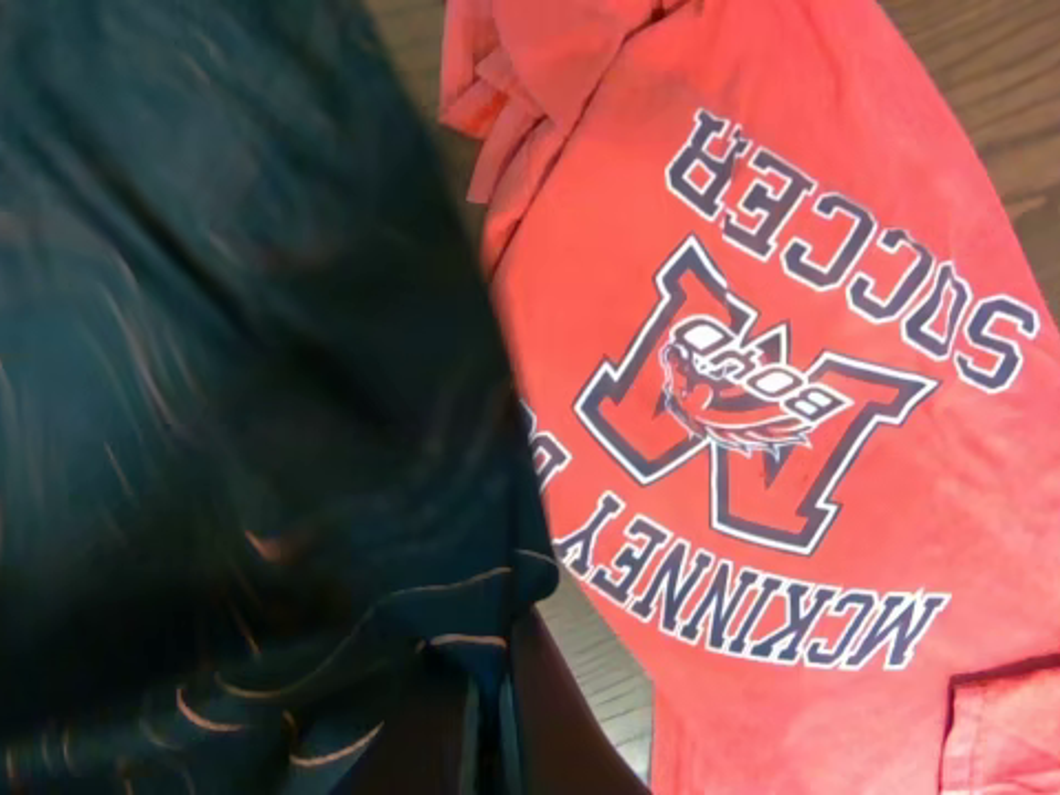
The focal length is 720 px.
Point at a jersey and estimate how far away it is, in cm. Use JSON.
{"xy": [849, 531], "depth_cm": 36.1}
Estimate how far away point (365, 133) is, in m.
0.359
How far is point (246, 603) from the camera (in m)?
0.351
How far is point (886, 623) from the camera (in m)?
0.360
